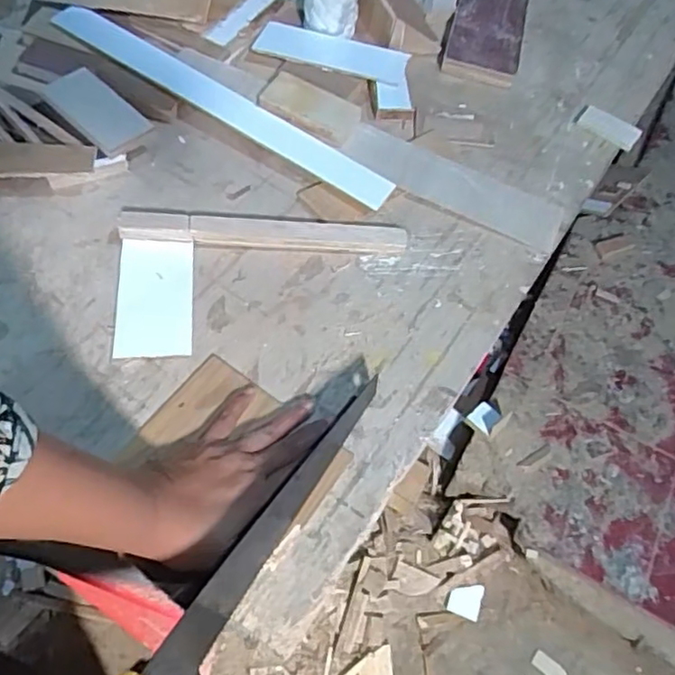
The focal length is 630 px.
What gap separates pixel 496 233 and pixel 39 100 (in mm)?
491

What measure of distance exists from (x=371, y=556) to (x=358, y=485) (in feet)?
2.16

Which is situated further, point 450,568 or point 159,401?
point 450,568

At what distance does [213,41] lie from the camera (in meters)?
0.73

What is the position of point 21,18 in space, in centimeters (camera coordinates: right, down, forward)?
(-36.4, -36.7, 72.4)

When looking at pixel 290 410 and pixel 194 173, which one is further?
pixel 194 173

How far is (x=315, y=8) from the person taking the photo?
28.90 inches

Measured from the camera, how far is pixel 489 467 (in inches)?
44.25

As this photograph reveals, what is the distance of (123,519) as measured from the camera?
1.318ft

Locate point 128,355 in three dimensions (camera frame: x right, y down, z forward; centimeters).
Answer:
(-17.7, 1.5, 53.2)

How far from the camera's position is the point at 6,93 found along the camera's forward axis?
0.65 meters

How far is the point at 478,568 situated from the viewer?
1.11 meters

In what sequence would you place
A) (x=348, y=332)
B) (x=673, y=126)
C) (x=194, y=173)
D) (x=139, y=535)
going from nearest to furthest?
(x=139, y=535), (x=348, y=332), (x=194, y=173), (x=673, y=126)

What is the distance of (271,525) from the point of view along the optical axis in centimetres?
47.4

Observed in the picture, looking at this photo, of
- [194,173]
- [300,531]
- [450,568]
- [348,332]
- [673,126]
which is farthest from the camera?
[673,126]

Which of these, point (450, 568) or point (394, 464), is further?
point (450, 568)

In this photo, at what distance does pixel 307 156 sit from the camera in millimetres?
654

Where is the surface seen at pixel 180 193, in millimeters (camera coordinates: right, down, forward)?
(-159, -145, 634)

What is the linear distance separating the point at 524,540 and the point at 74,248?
0.85 metres

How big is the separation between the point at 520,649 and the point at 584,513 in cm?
25.5

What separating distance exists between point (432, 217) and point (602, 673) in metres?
0.88

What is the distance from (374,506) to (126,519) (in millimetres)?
186

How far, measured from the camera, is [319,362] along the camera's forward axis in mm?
549
